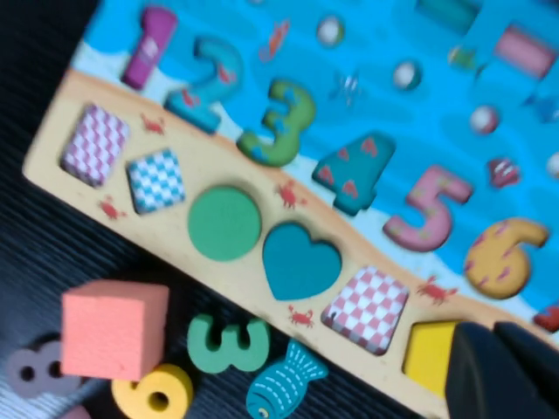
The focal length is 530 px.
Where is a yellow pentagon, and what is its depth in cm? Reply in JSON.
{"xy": [428, 353], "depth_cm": 23.9}
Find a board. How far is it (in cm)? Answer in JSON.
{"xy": [384, 113], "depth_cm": 24.0}
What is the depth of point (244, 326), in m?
0.26
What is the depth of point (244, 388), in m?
0.26
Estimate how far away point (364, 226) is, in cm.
24.4
